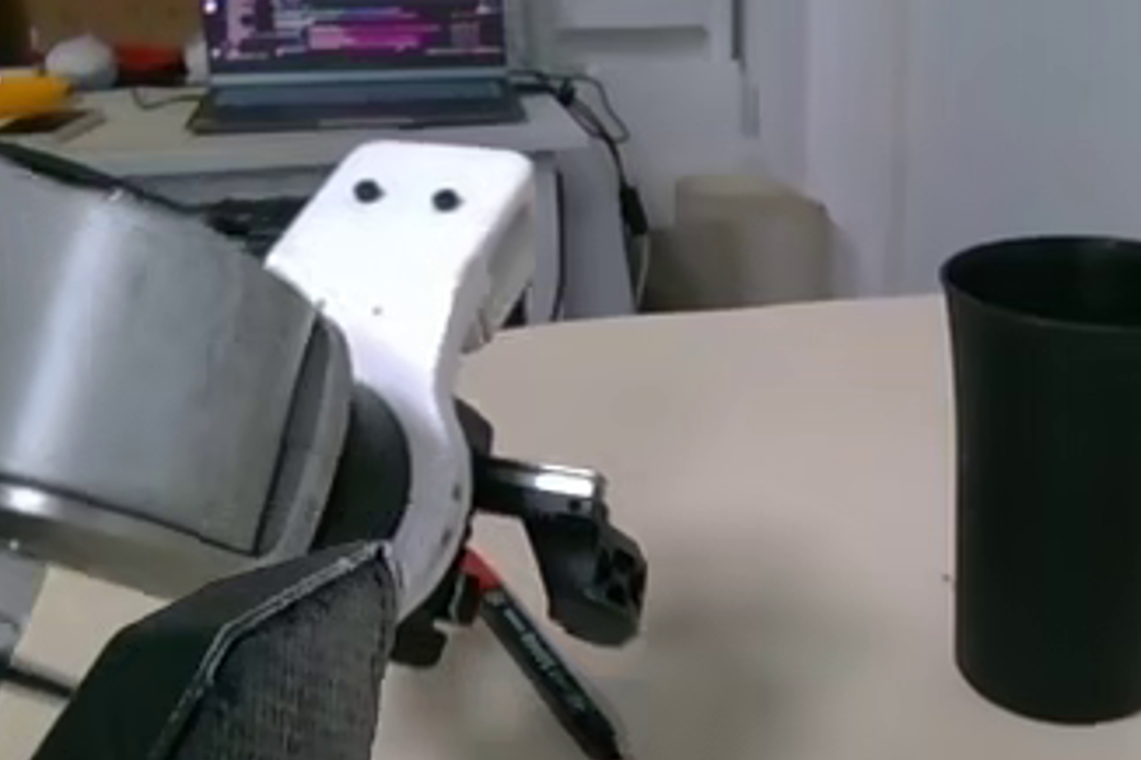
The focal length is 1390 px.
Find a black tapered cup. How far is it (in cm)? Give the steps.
Location: (1044, 544)
Opposite edges: (1106, 239), (1106, 719)
Apparent size = 719 - 239 = 480 px
Physical size ≈ 12.9 cm
Distance from the camera = focal length * physical size / apparent size = 1390 * 12.9 / 480 = 37.4 cm
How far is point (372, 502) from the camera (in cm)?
24.7
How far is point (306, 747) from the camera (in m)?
0.082
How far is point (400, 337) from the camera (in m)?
0.269
